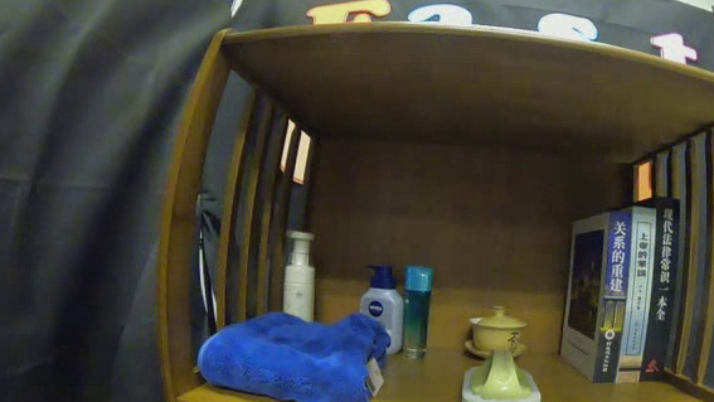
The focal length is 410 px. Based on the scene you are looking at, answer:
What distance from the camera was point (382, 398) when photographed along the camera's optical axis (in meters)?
0.377

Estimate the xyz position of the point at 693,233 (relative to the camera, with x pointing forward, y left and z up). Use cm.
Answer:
(38.2, -40.5, -3.0)

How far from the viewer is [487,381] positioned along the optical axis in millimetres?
333

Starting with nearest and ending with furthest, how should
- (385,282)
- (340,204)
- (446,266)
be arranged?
1. (385,282)
2. (446,266)
3. (340,204)

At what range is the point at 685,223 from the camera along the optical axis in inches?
15.76

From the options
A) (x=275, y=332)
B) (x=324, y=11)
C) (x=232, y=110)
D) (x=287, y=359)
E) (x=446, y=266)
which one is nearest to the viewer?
(x=287, y=359)

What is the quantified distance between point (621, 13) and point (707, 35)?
0.401m

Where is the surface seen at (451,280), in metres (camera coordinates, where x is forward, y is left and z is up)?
(0.653, -0.153, -0.149)

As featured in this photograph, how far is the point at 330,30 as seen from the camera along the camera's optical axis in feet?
1.238

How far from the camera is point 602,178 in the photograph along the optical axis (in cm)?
62.7

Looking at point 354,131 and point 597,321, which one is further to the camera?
point 354,131

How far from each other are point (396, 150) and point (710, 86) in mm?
510

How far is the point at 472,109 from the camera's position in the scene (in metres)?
0.521

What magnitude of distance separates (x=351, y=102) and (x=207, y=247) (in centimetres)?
88.8

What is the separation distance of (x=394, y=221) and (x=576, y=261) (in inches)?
12.09

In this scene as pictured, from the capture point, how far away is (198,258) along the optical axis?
1236 millimetres

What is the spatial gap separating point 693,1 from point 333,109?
1.954 m

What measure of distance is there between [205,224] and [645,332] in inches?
47.85

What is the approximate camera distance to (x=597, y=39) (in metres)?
1.221

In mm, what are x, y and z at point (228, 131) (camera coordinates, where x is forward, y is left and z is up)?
(1276, 423, 262)

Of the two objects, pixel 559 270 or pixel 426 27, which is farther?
pixel 559 270

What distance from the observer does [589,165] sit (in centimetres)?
63.7

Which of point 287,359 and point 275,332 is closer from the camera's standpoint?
point 287,359
